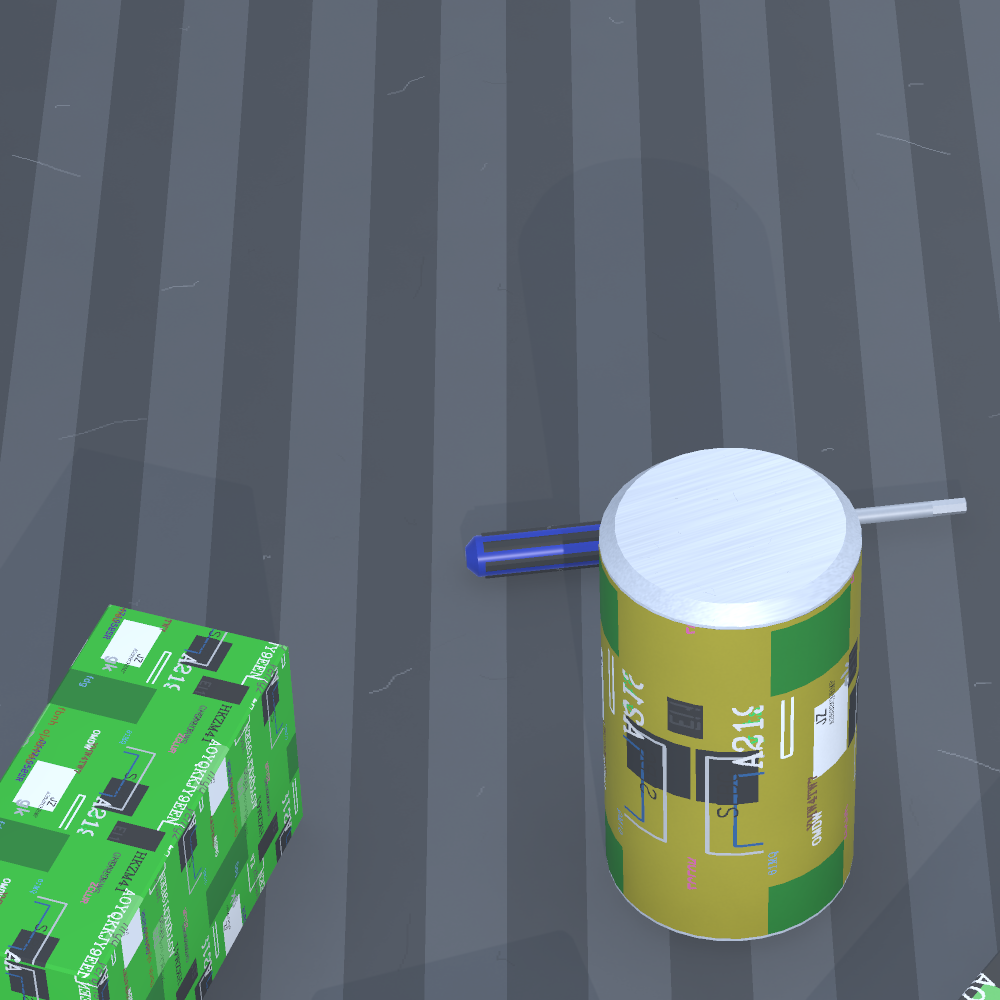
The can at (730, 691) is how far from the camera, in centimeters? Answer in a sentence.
The depth is 113.5 centimetres.
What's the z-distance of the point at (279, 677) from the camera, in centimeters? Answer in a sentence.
I'd say 119.6 centimetres.
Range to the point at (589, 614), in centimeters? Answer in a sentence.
I'd say 129.7 centimetres.
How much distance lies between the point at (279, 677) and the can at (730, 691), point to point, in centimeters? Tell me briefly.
Best guess: 13.0 centimetres.
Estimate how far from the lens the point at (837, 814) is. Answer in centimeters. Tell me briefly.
118.5 centimetres or so.
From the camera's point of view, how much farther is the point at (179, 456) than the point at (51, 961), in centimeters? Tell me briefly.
About 23.6 centimetres.
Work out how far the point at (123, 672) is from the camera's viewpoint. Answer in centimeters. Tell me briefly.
Approximately 119.1 centimetres.
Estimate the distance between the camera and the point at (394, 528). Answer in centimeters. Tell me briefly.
132.6 centimetres.
